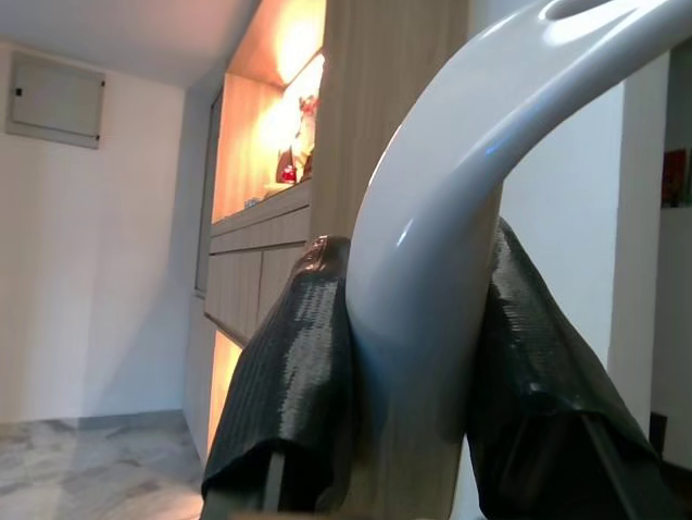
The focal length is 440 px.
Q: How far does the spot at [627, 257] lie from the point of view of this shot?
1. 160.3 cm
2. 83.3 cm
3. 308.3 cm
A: 2. 83.3 cm
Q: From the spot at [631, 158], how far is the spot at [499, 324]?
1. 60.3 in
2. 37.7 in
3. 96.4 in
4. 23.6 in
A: 2. 37.7 in
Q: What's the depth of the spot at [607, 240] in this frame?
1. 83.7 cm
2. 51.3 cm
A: 1. 83.7 cm
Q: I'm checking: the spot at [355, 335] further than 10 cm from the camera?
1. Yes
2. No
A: 2. No
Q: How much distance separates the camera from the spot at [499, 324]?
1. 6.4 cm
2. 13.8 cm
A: 1. 6.4 cm
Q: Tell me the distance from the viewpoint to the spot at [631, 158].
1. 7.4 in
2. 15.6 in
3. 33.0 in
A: 3. 33.0 in
